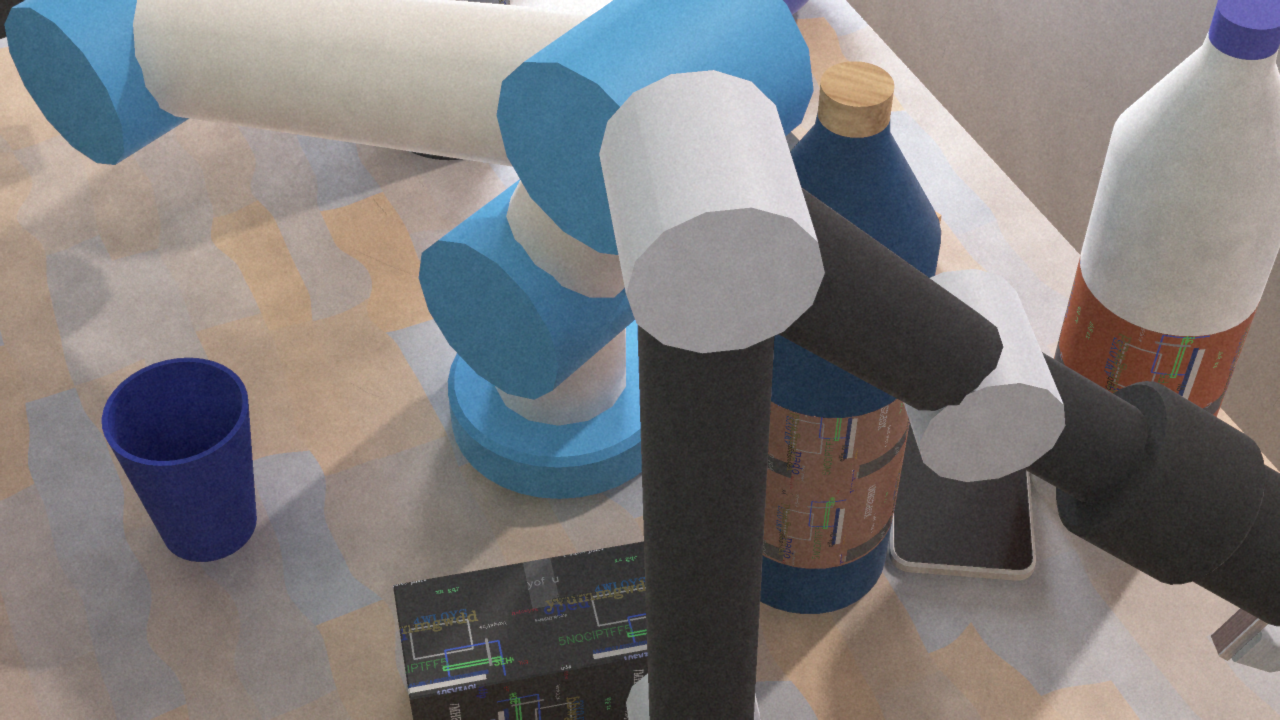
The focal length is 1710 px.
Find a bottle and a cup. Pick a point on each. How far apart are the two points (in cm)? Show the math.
Bottle: pixel (1183, 221), depth ≈ 76.5 cm
Cup: pixel (183, 425), depth ≈ 91.2 cm
Gap in the image plane ≈ 49.7 cm
Depth gap = 91.2 − 76.5 = 14.7 cm
Straight-line distance = √(gap in the image plane² + depth gap²) = √(49.7² + 14.7²) = 51.8 cm
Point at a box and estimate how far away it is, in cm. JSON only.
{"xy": [527, 638], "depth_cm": 78.8}
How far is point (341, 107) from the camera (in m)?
0.830
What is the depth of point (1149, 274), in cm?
79.4
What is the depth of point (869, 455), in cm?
80.4
